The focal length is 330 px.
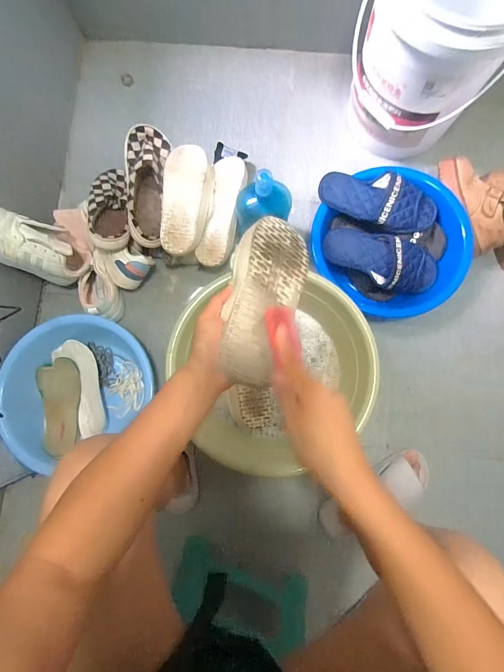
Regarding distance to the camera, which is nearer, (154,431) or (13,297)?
(154,431)

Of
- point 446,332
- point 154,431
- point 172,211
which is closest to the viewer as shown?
point 154,431

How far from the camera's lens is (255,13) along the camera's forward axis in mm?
880

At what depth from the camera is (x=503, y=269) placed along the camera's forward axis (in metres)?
0.80

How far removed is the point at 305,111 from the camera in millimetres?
862

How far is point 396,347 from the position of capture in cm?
79.3

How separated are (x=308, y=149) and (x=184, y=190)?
0.37 m

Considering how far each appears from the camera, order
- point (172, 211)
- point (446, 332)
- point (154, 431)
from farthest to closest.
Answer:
point (446, 332) → point (172, 211) → point (154, 431)

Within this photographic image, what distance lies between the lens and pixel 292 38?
2.946 feet

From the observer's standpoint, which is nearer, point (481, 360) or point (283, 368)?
point (283, 368)

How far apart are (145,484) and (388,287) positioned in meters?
0.63

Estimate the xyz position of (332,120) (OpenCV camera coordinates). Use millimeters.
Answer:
(207, -557, 858)

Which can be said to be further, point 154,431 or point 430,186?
point 430,186

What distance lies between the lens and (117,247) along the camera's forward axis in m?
0.72

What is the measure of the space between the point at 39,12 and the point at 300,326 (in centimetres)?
88.9

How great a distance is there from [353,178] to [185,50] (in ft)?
1.96

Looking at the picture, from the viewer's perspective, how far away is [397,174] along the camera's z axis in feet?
2.35

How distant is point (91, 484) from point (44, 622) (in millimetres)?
95

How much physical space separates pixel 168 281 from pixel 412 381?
646 millimetres

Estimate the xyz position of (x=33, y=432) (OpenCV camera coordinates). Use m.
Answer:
(-0.497, 0.219, 0.755)

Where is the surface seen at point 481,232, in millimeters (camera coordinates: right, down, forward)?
(500, -227, 724)

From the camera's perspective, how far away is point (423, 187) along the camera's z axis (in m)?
0.73

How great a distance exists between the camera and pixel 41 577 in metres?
0.25
